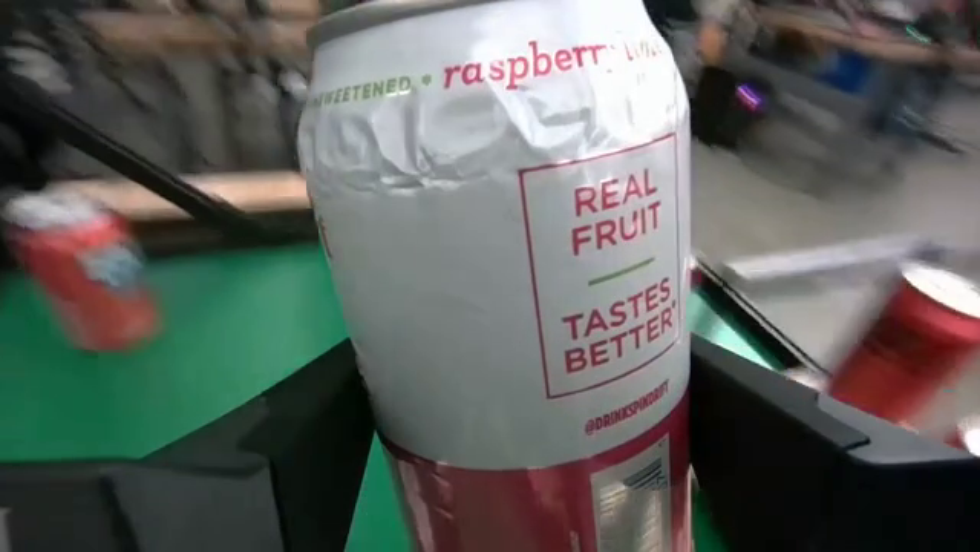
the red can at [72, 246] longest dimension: 5.3 in
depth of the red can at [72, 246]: 14.0 in
